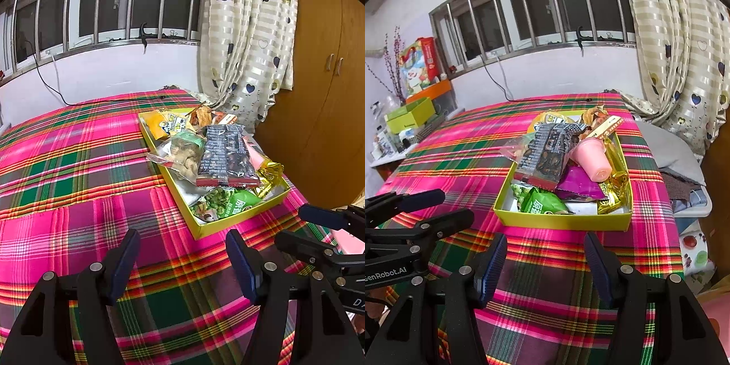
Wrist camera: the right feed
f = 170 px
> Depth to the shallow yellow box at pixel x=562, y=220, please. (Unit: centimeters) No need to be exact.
17cm
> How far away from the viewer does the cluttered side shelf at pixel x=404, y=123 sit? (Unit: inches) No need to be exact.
23in
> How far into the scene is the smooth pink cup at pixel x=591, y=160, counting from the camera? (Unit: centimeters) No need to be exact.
19cm
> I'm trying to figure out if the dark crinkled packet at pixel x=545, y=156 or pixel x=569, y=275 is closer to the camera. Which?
pixel x=569, y=275
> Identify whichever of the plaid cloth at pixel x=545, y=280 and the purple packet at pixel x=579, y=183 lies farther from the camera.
the purple packet
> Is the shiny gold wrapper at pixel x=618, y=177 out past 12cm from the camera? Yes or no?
yes
